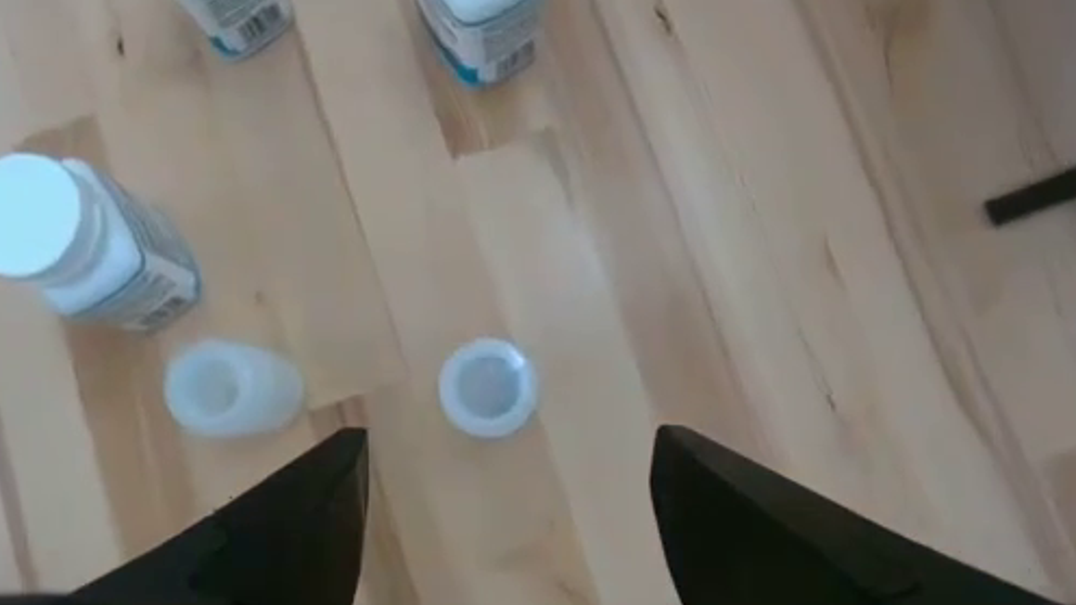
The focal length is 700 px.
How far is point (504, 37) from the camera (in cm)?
25.8
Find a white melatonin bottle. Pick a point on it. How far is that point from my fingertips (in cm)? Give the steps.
Where the fingertips would meet: pixel (517, 458), depth ≈ 10.9 cm
White melatonin bottle: pixel (61, 235), depth ≈ 21.3 cm
Ahead = object depth - fingertip depth = 21.3 - 10.9 = 10.4 cm
Right of the fingertips ≈ -13.0 cm
Down from the fingertips ≈ -5.1 cm
Straight-line distance = √(ahead² + right² + down²) = √(10.4² + (-13.0)² + (-5.1)²) = 17.4 cm
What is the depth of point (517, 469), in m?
0.279
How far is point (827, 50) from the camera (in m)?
0.283
